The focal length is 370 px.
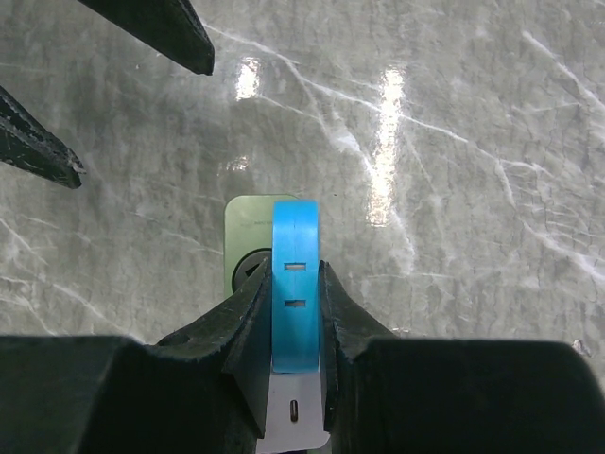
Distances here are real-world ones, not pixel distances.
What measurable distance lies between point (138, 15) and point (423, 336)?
217mm

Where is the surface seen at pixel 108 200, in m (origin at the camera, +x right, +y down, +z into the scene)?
(-0.133, -0.016, 0.244)

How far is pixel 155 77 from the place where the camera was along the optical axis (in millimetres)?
247

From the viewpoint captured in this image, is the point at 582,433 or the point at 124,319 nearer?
the point at 582,433

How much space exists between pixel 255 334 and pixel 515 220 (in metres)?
0.203

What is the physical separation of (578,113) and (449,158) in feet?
0.274

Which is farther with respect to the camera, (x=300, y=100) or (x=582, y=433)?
(x=300, y=100)

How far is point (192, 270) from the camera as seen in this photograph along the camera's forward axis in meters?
0.238

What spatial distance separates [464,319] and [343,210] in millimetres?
99

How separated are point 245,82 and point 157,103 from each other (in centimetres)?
6.0

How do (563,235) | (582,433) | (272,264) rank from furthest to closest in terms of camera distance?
(563,235) > (272,264) > (582,433)

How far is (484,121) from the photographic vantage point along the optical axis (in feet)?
0.757

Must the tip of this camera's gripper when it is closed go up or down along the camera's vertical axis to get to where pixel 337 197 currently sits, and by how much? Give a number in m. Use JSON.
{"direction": "up", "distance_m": 0.036}

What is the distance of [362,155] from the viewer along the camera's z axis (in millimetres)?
235

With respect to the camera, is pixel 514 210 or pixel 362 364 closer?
pixel 362 364

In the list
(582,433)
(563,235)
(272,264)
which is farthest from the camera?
(563,235)

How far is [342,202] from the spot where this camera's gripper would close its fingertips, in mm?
94

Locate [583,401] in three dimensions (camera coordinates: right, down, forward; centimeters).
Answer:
(2.3, 1.5, 3.1)

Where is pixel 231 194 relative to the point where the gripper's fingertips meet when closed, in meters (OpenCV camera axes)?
(-0.045, -0.038, 0.090)

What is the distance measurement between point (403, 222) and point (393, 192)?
0.78 inches

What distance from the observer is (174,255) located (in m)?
0.239

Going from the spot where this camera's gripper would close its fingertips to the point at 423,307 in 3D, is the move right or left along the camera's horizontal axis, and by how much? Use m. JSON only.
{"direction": "right", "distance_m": 0.075}

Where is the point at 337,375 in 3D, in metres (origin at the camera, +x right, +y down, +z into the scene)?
(0.002, 0.013, 0.032)

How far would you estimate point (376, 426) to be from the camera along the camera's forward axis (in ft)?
0.105

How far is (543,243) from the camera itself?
0.225 meters

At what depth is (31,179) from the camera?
9.79 inches

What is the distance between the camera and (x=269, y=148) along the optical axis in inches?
9.40
